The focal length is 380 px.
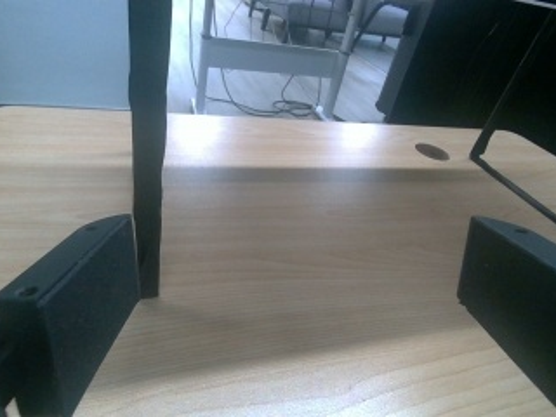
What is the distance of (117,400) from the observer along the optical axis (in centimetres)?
16.5

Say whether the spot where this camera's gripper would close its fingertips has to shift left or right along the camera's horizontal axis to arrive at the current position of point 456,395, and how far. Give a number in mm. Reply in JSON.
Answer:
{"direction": "right", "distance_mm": 88}

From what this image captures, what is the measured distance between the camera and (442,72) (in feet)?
4.81

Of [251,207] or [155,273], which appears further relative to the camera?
[251,207]

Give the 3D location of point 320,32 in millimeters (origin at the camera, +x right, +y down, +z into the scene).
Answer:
(350, -1458, 3122)

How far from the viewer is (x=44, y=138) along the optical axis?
33.1 centimetres

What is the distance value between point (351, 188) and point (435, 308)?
0.14m

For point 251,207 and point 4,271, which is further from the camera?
point 251,207

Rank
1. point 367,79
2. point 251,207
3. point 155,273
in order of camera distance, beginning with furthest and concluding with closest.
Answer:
point 367,79 → point 251,207 → point 155,273

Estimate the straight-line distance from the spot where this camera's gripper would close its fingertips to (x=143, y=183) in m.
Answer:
0.08

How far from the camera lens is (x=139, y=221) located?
17.5 cm

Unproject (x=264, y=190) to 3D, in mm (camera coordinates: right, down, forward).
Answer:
(-12, -16, 329)

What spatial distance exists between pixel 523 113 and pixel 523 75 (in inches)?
26.09

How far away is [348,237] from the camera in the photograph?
0.30 metres

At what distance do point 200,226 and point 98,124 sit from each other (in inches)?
7.21

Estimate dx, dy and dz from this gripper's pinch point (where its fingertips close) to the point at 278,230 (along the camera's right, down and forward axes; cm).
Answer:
(-0.5, 0.9, 17.4)

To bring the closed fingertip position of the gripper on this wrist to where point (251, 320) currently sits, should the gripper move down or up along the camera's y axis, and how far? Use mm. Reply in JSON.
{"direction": "down", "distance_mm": 57}

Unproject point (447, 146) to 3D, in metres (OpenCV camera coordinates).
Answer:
(0.218, -0.080, 0.493)

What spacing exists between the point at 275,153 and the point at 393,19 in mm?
3345

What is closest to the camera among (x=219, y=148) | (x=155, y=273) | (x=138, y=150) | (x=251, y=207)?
(x=138, y=150)

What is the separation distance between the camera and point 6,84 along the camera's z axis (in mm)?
1319

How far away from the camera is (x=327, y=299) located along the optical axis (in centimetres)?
23.9

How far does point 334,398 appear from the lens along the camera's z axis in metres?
0.19

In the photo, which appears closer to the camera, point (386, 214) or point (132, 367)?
point (132, 367)

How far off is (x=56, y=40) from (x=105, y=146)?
4.145 ft

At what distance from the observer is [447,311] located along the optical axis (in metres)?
0.25

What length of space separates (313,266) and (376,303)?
0.05 m
